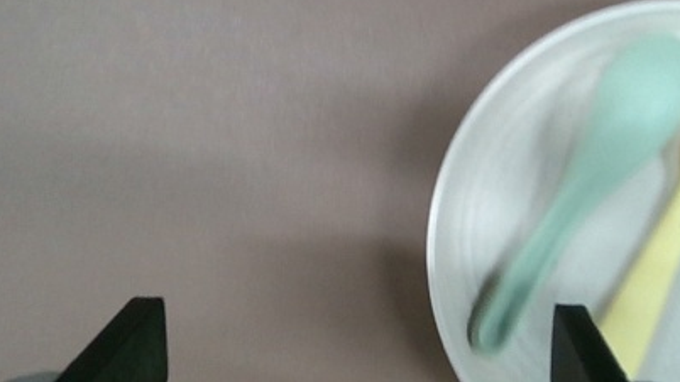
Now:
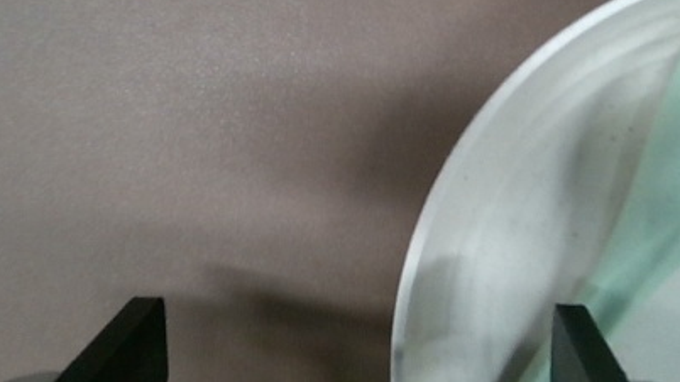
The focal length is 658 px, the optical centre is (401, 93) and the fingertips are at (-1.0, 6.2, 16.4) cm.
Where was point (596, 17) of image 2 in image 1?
[556, 38]
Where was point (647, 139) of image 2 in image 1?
[588, 117]
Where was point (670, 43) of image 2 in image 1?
[605, 54]
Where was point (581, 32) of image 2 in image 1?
[546, 48]
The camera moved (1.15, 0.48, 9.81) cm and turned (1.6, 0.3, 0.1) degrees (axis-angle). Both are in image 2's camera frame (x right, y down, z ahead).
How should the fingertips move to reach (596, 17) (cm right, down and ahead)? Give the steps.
In image 1: (556, 38)
Lens distortion: small
With the camera's turn undone = (556, 38) rotated by (-1.6, -0.3, -0.1) degrees = (552, 56)
Disparity in x = 552 - 596 = -44 px
Pixels from centre = 552 - 401 = 151 px
Depth = (focal length * move right - pixels from centre * move ahead) / disparity = (658 * 1.15 - 151 * 9.81) / (-44) = (756.7 - 1481.31) / (-44) = -724.61 / (-44) = 16.5 cm
Right of the camera = (x - centre x) * depth / focal length = (596 - 401) * 16.5 / 658 = 4.9 cm
Down from the camera = (y - centre y) * depth / focal length = (17 - 93) * 16.5 / 658 = -1.9 cm
From the fingertips = (right, down, depth) - fingertips = (4.9, -1.9, 16.5) - (-1.0, 6.2, 16.4) = (5.9, -8.1, 0.1) cm
Would the fingertips close on that exact spot? no
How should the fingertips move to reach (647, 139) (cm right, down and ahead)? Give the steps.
In image 1: (588, 117)
Lens distortion: small
With the camera's turn undone = (588, 117) rotated by (-1.6, -0.3, -0.1) degrees = (585, 135)
Disparity in x = 585 - 647 = -62 px
Pixels from centre = 585 - 401 = 184 px
Depth = (focal length * move right - pixels from centre * move ahead) / disparity = (658 * 1.15 - 184 * 9.81) / (-62) = (756.7 - 1805.04) / (-62) = -1048.34 / (-62) = 16.9 cm
Right of the camera = (x - centre x) * depth / focal length = (647 - 401) * 16.9 / 658 = 6.3 cm
Down from the camera = (y - centre y) * depth / focal length = (139 - 93) * 16.9 / 658 = 1.2 cm
From the fingertips = (right, down, depth) - fingertips = (6.3, 1.2, 16.9) - (-1.0, 6.2, 16.4) = (7.3, -5.0, 0.5) cm
Would the fingertips close on that exact spot? no
